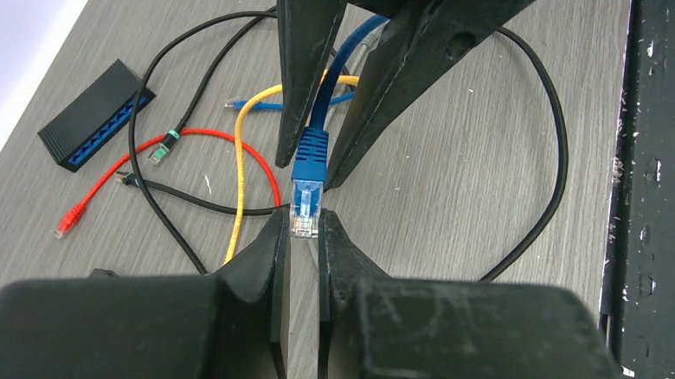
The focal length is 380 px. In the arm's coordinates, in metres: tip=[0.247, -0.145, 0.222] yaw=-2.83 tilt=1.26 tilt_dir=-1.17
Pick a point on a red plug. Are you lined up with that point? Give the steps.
Red plug: pixel (74, 214)
Spot straight below the gripper: (365, 276)
Offset right in the image ≈ -0.330 m
Offset up in the image ≈ 0.078 m
Image right, in the arm's axes = (cos(yaw), sin(yaw)) = (cos(-2.83), sin(-2.83)) = (-0.952, -0.307)
Image up, in the arm's axes = (-sin(yaw), cos(yaw)) = (0.307, -0.952)
Move = offset right × image right + offset up × image up = -0.330 × (-0.952, -0.307) + 0.078 × (0.307, -0.952) = (0.338, 0.027) m
New position = tip + move = (0.247, -0.145) + (0.338, 0.027) = (0.585, -0.118) m
Length of the move = √(0.338² + 0.027²) = 0.339 m
Lined up (within 0.02 m)? 0.339 ≥ 0.02, so no
